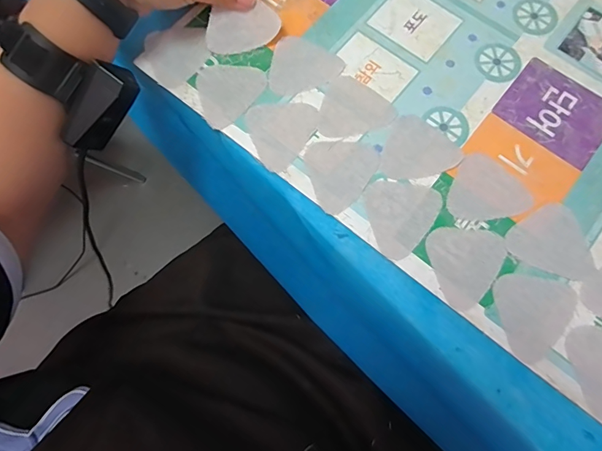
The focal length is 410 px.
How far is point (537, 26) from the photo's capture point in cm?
37.5

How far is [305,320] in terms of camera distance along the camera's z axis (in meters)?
0.443

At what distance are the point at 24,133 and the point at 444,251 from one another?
13.06 inches

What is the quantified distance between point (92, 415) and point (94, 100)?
0.217 metres

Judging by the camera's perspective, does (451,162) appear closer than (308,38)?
Yes

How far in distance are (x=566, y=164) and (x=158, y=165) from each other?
3.292ft

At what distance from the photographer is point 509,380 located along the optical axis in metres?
0.290

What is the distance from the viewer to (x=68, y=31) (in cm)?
30.2

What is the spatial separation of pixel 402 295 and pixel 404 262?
2.5 cm

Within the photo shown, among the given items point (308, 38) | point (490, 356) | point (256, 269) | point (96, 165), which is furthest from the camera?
point (96, 165)

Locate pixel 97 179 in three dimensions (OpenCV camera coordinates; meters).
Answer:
(-0.541, -0.121, 1.099)

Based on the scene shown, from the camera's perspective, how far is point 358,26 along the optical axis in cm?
37.5

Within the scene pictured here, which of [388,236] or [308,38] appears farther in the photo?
[308,38]

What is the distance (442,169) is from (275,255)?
17.4cm

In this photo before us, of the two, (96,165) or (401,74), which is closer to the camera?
(401,74)

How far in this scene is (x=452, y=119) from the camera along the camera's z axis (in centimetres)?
34.9

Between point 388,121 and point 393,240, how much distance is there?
10.5 cm

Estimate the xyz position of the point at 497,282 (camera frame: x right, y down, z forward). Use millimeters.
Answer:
(147, 42, 308)

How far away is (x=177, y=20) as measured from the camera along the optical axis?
37.3cm

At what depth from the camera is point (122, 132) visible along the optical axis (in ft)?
3.550

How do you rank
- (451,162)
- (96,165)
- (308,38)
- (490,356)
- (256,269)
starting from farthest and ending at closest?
1. (96,165)
2. (256,269)
3. (308,38)
4. (451,162)
5. (490,356)

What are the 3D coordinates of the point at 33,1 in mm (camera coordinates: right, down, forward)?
(-190, -159, 294)

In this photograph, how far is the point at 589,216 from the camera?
325mm
